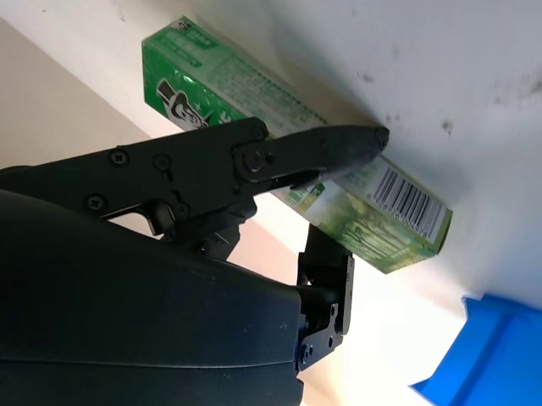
Query: Please compare the spot at (513,370) and the spot at (396,92) and say which is nearer to the camera.
A. the spot at (513,370)
B. the spot at (396,92)
Result: B
Query: distance from camera to the spot at (488,354)?
A. 18 cm
B. 29 cm
C. 11 cm
D. 6 cm
Result: A
Query: Determine the distance from the spot at (454,357) to the spot at (396,92).
A. 16 cm
B. 10 cm
Result: A
